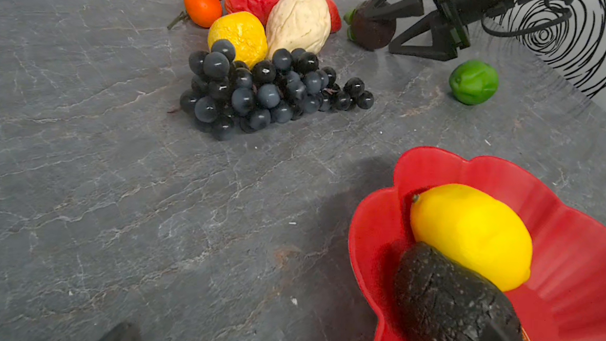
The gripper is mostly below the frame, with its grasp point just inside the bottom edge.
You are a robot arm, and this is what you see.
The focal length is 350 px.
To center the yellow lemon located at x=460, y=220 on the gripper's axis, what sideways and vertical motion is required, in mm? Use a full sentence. The alignment correction needed for the yellow lemon located at x=460, y=220 in the gripper's own frame is 97 mm to the right and 63 mm down.
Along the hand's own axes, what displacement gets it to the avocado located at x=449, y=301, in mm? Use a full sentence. Measured from the fingertips in the gripper frame, the avocado located at x=449, y=301 lies 76 mm to the right, 77 mm down and 73 mm forward.
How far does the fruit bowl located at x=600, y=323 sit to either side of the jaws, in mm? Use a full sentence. In the left-right direction, the fruit bowl is displaced from the claw by 216 mm to the right.
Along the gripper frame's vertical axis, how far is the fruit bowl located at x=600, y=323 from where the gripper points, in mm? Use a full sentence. For the arm to point straight at the fruit bowl located at x=600, y=323, its up/down shift in the tool frame is 148 mm down.
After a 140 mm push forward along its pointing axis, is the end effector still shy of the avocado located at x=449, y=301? No.
